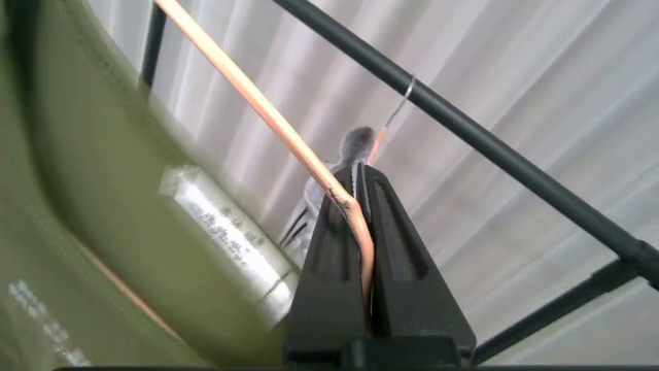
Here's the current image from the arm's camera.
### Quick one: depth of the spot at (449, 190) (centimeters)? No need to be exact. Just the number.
103

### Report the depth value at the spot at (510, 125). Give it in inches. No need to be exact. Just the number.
35

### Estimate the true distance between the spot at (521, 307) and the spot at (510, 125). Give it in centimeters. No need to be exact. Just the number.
64

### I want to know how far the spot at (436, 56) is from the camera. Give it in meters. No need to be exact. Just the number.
0.88

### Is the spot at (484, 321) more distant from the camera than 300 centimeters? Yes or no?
no

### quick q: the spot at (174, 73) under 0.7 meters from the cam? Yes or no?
no

